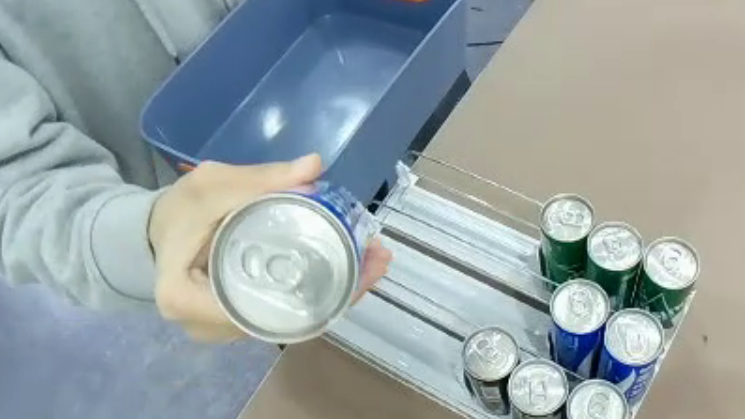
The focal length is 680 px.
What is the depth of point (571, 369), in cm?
65.2
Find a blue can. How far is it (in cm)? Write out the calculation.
Pixel: (635, 337)
Endpoints: (603, 347), (655, 364)
Apparent size = √((655 - 603)² + (364 - 347)²) = 55 px
True size ≈ 4.6 cm
Depth = focal length × true size / apparent size = 680 × 4.6 / 55 = 56.9 cm
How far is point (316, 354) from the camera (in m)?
0.751
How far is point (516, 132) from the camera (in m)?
0.841
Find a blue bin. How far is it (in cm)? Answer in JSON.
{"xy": [334, 64], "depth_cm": 65.8}
